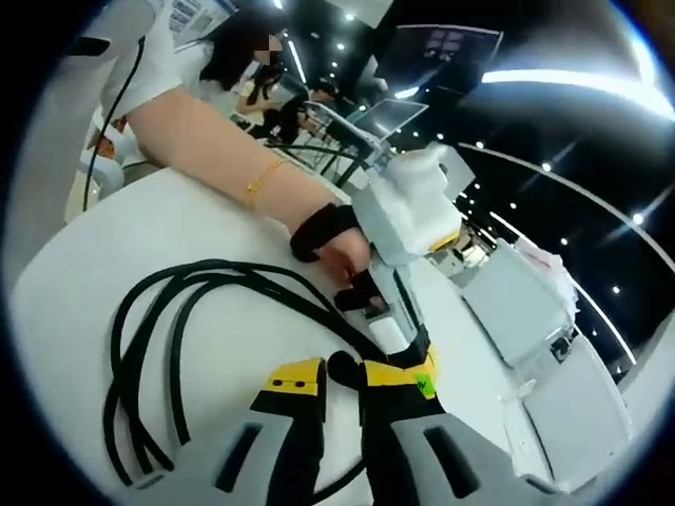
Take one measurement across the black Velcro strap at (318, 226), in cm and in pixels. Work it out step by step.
Physical size ~ 2.2 cm
Endpoints: (311, 217), (329, 240)
Size in the image = sqrt((329 - 311)**2 + (240 - 217)**2) = 29 px
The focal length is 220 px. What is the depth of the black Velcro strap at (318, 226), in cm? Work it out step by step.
Depth = focal length * physical size / size in the image = 220 * 2.2 / 29 = 16.7 cm
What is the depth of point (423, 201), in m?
0.15
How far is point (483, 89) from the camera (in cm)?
219.9
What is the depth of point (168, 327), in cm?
7.7
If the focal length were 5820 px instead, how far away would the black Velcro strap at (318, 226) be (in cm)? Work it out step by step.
Depth = focal length * physical size / size in the image = 5820 * 2.2 / 29 = 441.5 cm
